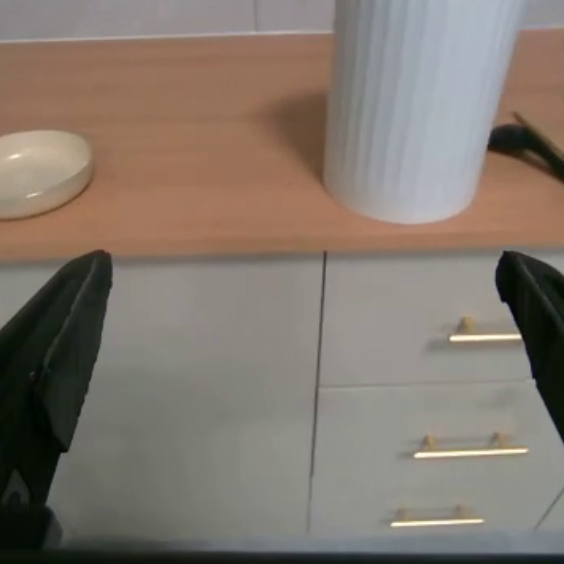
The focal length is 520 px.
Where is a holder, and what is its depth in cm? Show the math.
Location: (418, 96)
Endpoints: (329, 98), (496, 110)
Size in pixels = √((496 - 329)² + (110 - 98)²) = 167 px
Actual size ≈ 12.9 cm
Distance from the camera = focal length × actual size / size in pixels = 520 × 12.9 / 167 = 40.2 cm
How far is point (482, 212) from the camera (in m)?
0.452
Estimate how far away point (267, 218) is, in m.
0.454
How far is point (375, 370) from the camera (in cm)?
57.3
